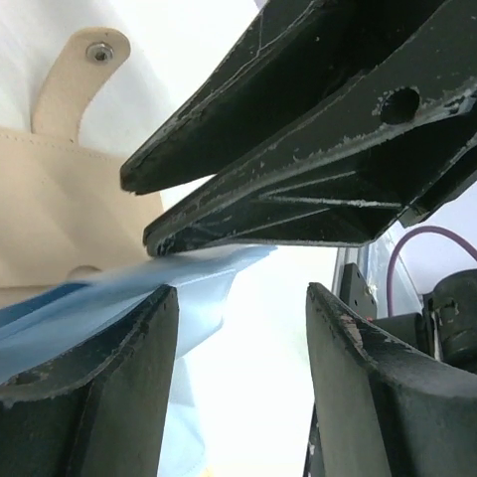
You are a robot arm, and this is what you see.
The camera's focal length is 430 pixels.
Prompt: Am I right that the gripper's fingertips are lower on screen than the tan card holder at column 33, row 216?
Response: yes

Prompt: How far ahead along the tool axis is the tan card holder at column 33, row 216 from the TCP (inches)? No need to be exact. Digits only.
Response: 1

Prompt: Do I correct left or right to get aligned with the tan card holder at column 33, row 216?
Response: left

